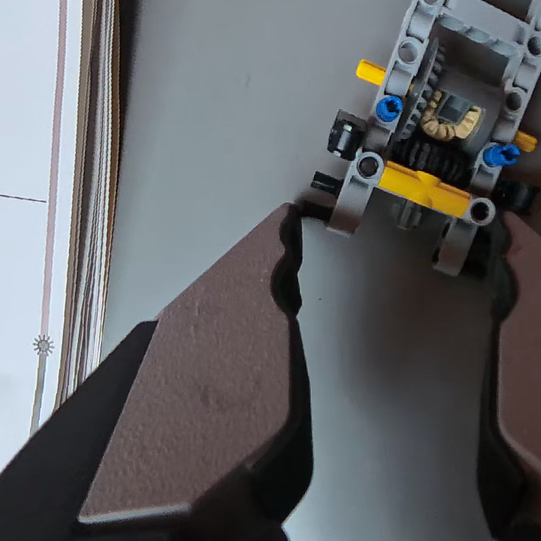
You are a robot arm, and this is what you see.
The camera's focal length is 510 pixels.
Question: Please tell me the depth of the spot at 392,219 as seen from the camera.
Answer: roughly 14.9cm

Question: Please tell me the depth of the spot at 73,345 as seen from the camera.
Answer: roughly 17.0cm

Question: Please tell me the depth of the spot at 276,424 as seen from the camera.
Answer: roughly 7.6cm

Question: Please tell me the depth of the spot at 338,251 as seen from the camera.
Answer: roughly 15.4cm

Question: Please tell me the depth of the spot at 165,455 as seen from the camera.
Answer: roughly 7.5cm

Question: Please tell me the depth of the spot at 377,436 as seen from the camera.
Answer: roughly 15.3cm

Question: From the camera, how far is the spot at 280,240?
Answer: roughly 11.7cm

Question: what's the real distance the spot at 165,455 to the spot at 73,345
Answer: roughly 10.3cm

